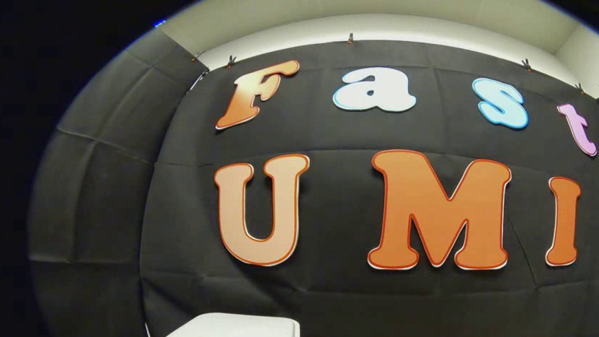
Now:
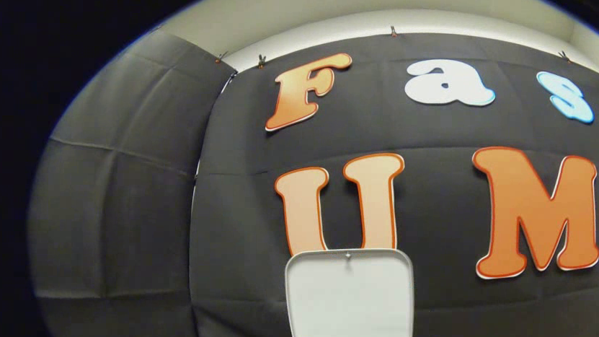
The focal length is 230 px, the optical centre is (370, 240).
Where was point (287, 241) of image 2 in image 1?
[219, 225]
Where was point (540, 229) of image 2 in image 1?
[435, 227]
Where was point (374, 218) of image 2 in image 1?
[282, 209]
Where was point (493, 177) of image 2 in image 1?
[388, 177]
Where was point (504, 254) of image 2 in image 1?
[395, 247]
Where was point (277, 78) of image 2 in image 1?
[236, 80]
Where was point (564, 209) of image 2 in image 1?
[464, 210]
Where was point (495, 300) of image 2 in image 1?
[390, 290]
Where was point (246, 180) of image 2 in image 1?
[194, 170]
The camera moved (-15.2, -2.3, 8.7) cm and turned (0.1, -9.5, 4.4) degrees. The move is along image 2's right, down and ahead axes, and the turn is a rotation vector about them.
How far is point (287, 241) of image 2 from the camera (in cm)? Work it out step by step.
In image 1: (219, 225)
Lens distortion: too large to triangulate
Estimated depth ≈ 61.2 cm
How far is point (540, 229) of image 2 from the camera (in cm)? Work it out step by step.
In image 1: (435, 227)
Lens distortion: too large to triangulate
Estimated depth ≈ 44.0 cm
